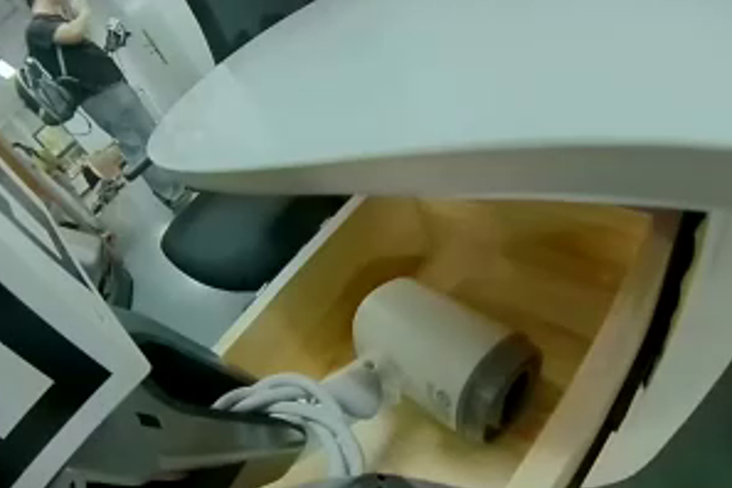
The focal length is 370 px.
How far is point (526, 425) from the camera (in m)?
0.22
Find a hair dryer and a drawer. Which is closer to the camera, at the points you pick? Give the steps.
Hair dryer: at (437, 356), depth: about 19.8 cm
Drawer: at (619, 319), depth: about 14.7 cm
Compare the depths: 14.7 < 19.8
Closer to the camera: drawer
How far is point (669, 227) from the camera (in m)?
0.16
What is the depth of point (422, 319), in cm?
21.2
